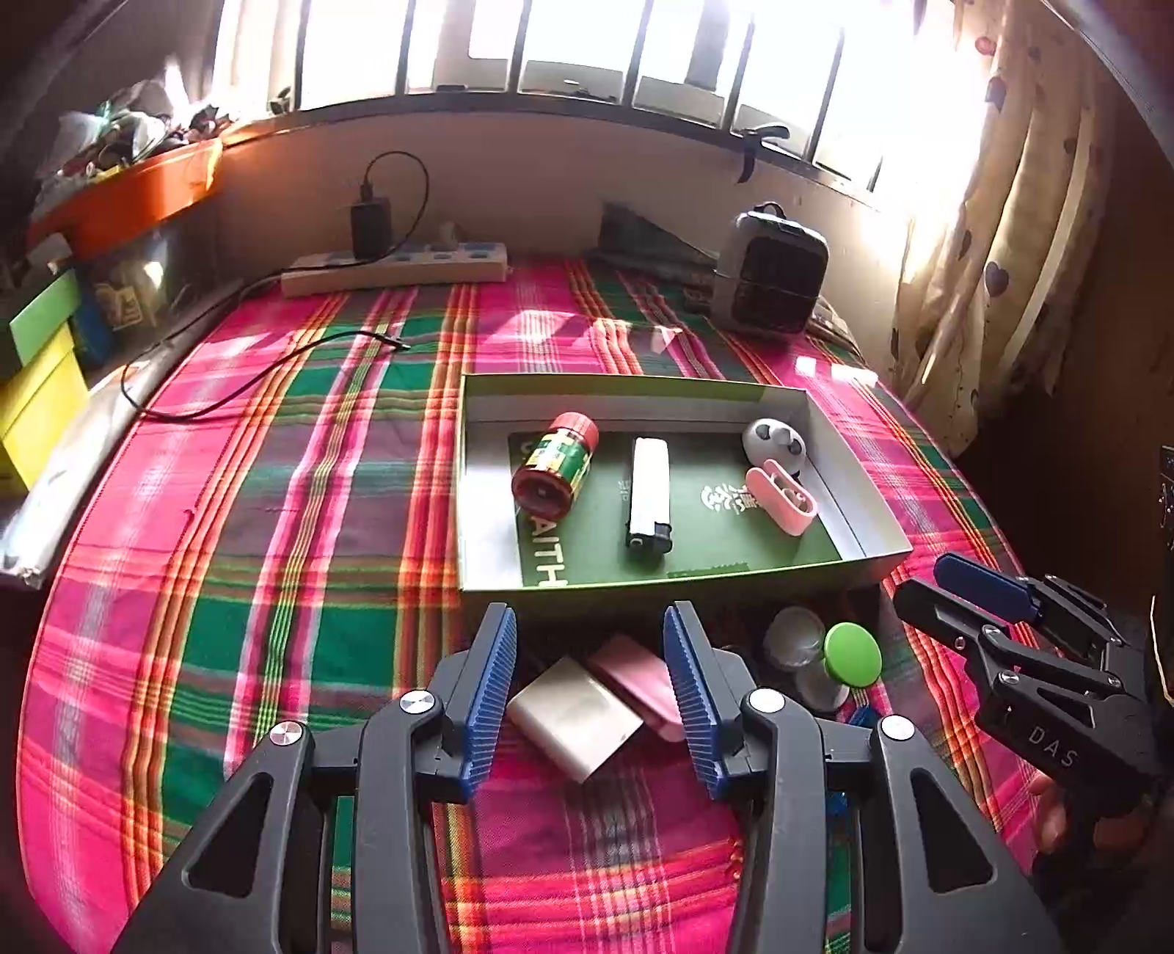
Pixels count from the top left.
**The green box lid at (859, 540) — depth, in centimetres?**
25 centimetres.

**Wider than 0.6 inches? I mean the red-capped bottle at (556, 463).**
Yes.

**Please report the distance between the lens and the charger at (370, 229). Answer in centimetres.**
38 centimetres.

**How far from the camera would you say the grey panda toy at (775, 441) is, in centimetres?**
28 centimetres.

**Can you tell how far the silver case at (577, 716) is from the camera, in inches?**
6 inches.

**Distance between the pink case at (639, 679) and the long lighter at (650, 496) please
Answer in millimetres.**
105 millimetres.

